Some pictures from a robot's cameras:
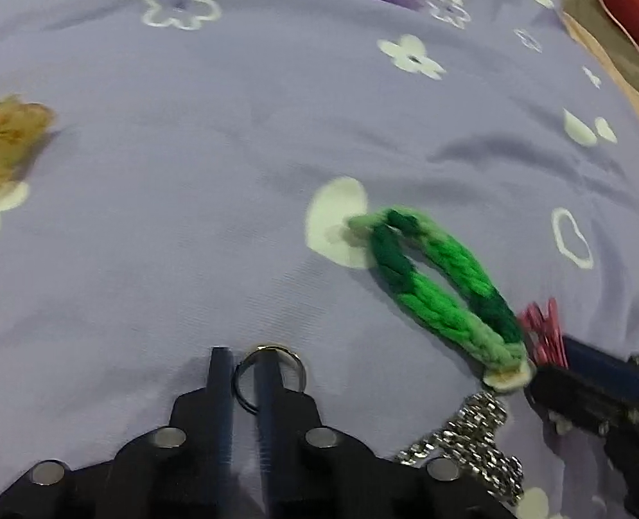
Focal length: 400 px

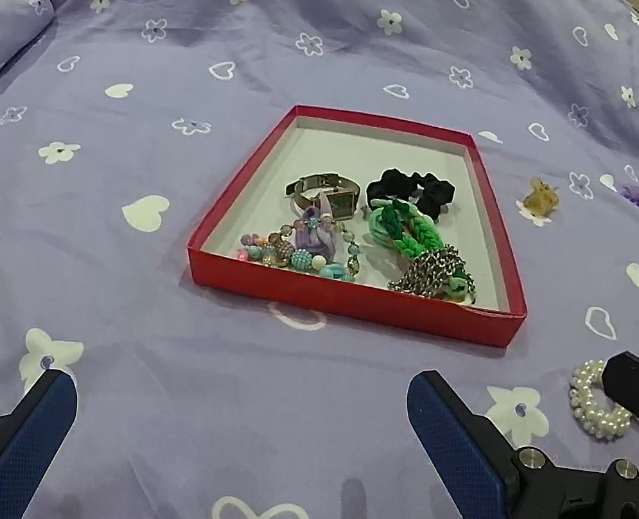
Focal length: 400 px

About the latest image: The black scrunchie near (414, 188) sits 0.353 meters from the camera.
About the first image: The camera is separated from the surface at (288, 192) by 0.152 meters.
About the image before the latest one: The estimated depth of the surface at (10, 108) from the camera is 0.108 meters.
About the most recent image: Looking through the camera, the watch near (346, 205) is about 0.316 meters away.
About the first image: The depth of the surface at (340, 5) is 0.217 meters.
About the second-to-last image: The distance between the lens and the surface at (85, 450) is 0.092 meters.
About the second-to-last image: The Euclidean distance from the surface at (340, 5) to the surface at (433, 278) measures 0.181 meters.
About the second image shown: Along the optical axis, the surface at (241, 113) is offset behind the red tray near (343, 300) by 0.203 meters.
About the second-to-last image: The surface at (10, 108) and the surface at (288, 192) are 0.115 meters apart.
